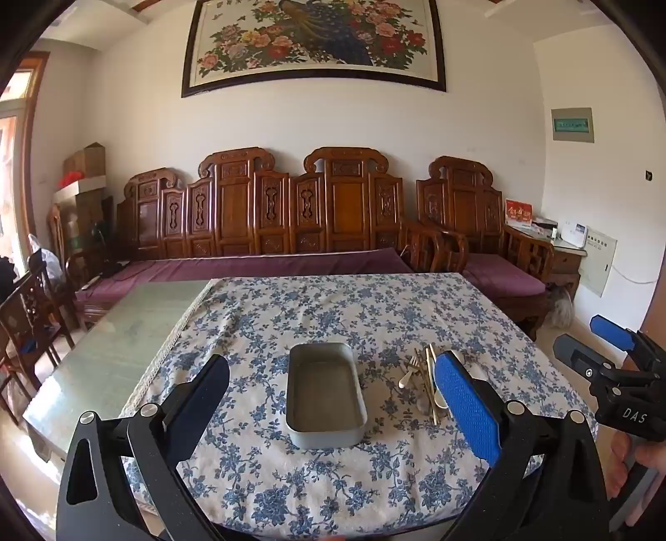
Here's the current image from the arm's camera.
Distance of the spot at pixel x=192, y=164 relative to the grey rectangular metal tin at x=326, y=393?
Just about 5.5 ft.
Distance of the spot at pixel x=213, y=231 relative to the blue-flowered tablecloth at x=333, y=316?
Just about 3.9 ft.
Distance of the spot at pixel x=194, y=210 relative to the spot at pixel x=352, y=366?
Just about 4.9 ft.
Distance of the spot at pixel x=453, y=142 relative to the spot at pixel x=157, y=383?
Just about 6.4 ft.
